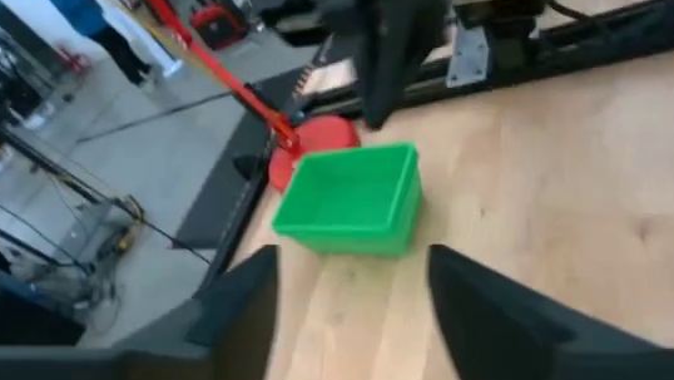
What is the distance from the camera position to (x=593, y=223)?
36.2 cm

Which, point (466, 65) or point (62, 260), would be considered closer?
point (466, 65)

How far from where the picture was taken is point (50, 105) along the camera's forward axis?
3777 millimetres

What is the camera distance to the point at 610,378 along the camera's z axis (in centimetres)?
5.0

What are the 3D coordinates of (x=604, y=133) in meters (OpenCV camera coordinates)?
(0.263, -0.055, 0.413)

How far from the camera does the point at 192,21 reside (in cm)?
377.7

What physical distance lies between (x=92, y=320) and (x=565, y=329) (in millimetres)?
2563

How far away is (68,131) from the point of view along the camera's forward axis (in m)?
3.715

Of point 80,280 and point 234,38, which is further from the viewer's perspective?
point 234,38

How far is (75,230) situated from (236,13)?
2.488 meters

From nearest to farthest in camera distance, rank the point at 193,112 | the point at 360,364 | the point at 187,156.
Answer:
the point at 360,364, the point at 187,156, the point at 193,112

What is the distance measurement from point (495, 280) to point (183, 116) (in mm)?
3553

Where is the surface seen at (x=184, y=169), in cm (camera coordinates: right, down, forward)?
(-102.8, -13.5, 268.6)

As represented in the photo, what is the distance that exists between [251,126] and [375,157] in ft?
7.364

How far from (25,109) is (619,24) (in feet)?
15.140

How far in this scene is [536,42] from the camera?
508mm

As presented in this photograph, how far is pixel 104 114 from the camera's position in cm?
391.6

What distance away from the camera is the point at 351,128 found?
59.3cm

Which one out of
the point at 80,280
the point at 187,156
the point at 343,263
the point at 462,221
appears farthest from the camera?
the point at 187,156

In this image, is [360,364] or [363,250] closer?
[360,364]

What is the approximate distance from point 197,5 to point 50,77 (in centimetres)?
164.8

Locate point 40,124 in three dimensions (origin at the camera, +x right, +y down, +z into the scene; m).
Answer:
(-2.762, -0.608, 3.616)

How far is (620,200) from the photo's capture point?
1.196ft
